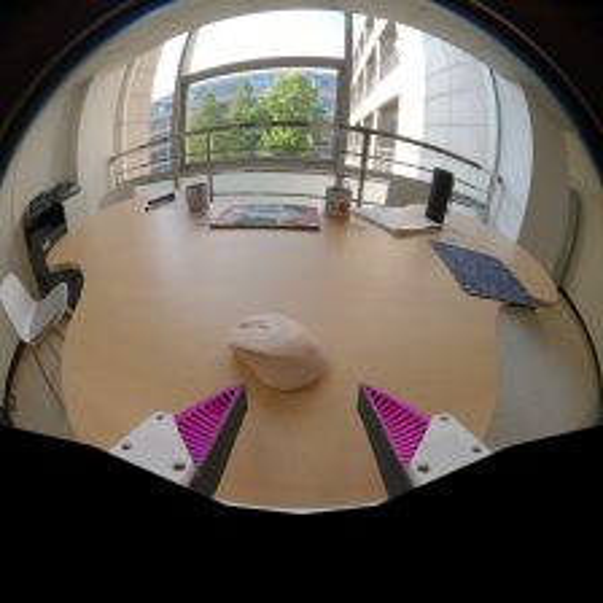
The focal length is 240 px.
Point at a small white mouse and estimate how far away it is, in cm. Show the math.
Location: (278, 348)
Endpoints: (255, 375), (299, 327)
Size in pixels = sqrt((299 - 255)^2 + (375 - 327)^2) = 65 px
True size ≈ 6.4 cm
Depth = focal length * true size / size in pixels = 240 * 6.4 / 65 = 23.6 cm
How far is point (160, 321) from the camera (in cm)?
28.1
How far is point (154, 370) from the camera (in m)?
0.221
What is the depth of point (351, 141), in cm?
155.1
